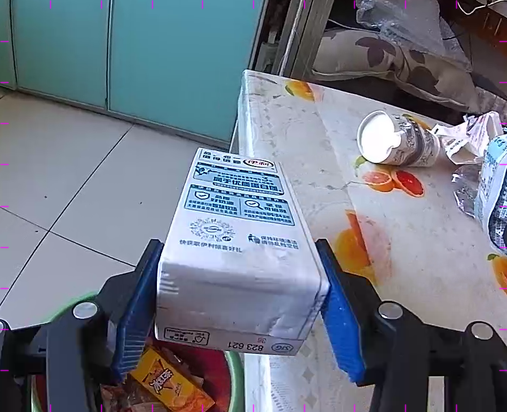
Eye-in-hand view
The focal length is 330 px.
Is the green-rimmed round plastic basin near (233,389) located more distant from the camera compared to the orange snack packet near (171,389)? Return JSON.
{"value": false}
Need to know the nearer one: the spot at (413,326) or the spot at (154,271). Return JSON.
{"value": "spot at (413,326)"}
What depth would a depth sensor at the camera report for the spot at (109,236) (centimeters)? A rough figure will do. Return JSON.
{"value_cm": 70}
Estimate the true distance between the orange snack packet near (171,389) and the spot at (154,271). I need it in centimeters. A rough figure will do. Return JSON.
{"value_cm": 42}
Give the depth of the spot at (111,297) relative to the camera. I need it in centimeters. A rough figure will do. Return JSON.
{"value_cm": 8}
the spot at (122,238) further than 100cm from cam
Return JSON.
{"value": false}
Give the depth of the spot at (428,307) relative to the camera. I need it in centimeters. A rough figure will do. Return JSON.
{"value_cm": 21}
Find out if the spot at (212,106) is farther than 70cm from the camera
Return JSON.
{"value": true}
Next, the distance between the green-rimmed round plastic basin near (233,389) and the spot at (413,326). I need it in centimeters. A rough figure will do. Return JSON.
{"value_cm": 30}
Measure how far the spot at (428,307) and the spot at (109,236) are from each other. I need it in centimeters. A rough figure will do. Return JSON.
{"value_cm": 68}
